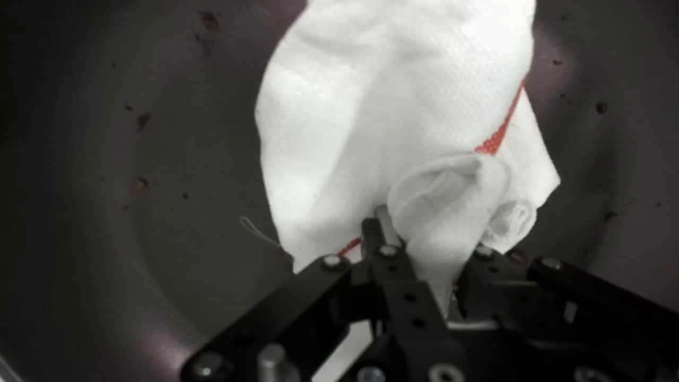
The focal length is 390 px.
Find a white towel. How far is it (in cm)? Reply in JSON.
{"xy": [392, 106], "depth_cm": 14.7}
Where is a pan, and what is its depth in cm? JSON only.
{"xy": [202, 254], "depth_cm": 20.3}
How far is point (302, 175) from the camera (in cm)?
16.1
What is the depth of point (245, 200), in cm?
19.0
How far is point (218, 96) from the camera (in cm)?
16.9
